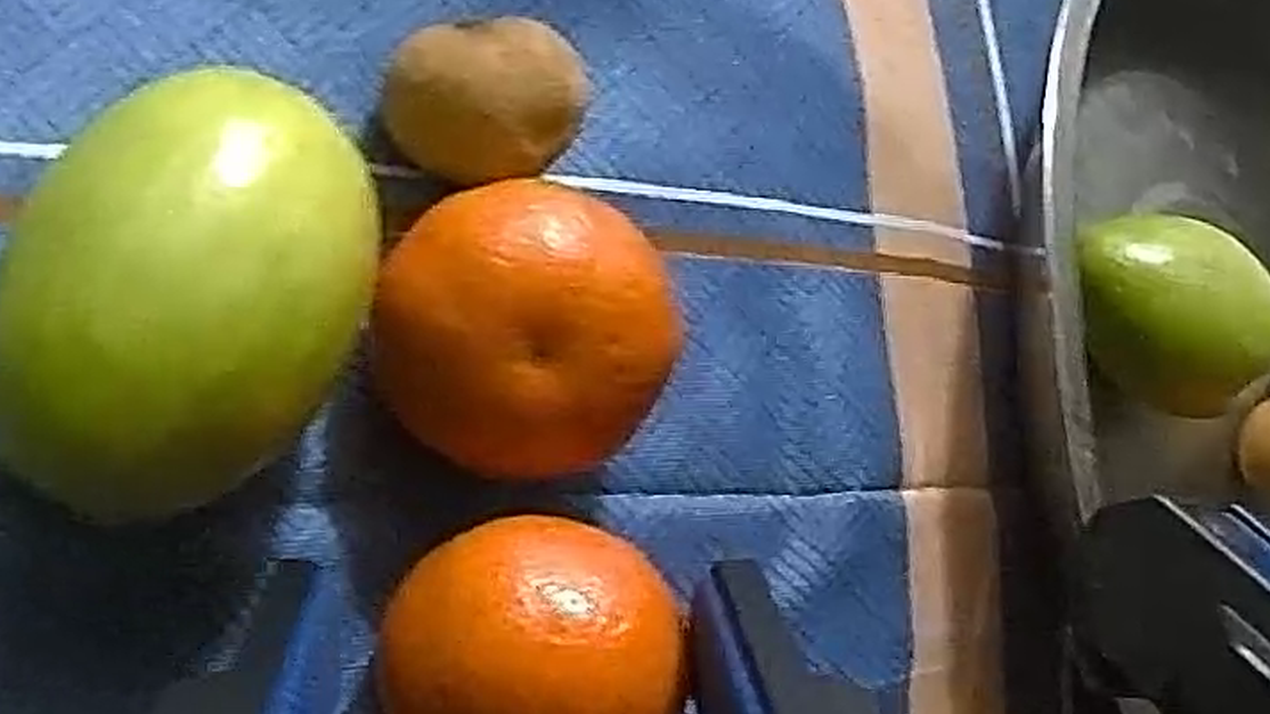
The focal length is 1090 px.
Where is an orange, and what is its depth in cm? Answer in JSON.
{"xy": [531, 661], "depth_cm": 11.1}
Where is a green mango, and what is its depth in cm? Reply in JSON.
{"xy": [175, 291], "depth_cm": 9.9}
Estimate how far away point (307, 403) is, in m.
0.111
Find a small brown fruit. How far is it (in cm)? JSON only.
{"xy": [485, 97], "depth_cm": 13.6}
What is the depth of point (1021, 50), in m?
0.213
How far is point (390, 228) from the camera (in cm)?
14.4
